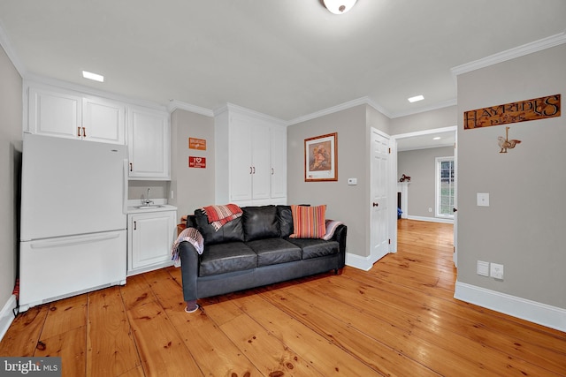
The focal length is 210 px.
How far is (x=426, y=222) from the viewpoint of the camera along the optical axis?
22.4 feet

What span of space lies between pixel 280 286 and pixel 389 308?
47.6 inches

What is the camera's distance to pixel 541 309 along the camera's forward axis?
1889mm

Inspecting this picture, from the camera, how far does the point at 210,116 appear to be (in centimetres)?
363

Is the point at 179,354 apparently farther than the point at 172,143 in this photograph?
No

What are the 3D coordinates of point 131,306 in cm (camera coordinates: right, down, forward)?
(-154, 120, 215)

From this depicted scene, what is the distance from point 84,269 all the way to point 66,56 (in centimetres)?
221

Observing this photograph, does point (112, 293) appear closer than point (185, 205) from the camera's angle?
Yes

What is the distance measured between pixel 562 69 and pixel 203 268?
3727 mm

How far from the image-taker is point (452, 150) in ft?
22.0

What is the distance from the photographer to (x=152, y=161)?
3.26m

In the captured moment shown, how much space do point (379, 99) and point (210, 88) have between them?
94.4 inches

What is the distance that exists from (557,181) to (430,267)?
184 cm

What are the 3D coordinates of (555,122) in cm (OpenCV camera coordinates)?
(238, -58, 185)

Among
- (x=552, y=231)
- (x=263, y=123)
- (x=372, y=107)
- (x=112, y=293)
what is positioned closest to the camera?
(x=552, y=231)

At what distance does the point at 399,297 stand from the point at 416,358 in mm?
895

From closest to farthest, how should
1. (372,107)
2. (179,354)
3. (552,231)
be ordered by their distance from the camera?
1. (179,354)
2. (552,231)
3. (372,107)

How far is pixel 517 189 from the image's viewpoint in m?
2.01

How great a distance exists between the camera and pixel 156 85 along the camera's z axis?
2.69 meters

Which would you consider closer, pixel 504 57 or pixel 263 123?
pixel 504 57

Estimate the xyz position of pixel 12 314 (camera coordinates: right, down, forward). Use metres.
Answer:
(-2.46, 1.15, 1.93)

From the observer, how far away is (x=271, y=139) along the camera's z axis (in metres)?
4.04

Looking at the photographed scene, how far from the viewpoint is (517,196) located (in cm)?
201
